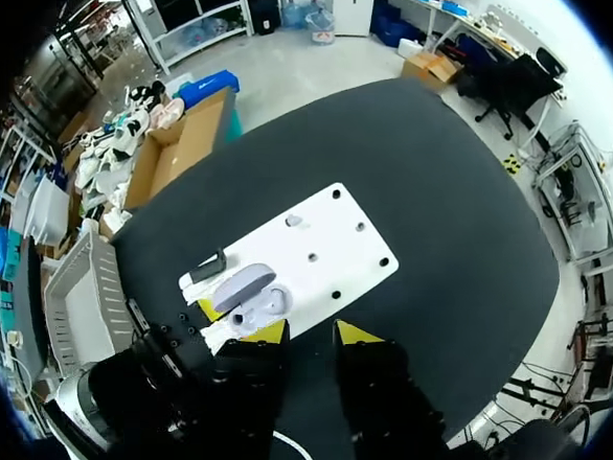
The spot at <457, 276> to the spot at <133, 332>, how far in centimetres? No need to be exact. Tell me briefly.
The spot at <457, 276> and the spot at <133, 332> are 41 centimeters apart.
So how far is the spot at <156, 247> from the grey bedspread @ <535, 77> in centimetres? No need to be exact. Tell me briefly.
I can't tell, because I don't see any grey bedspread.
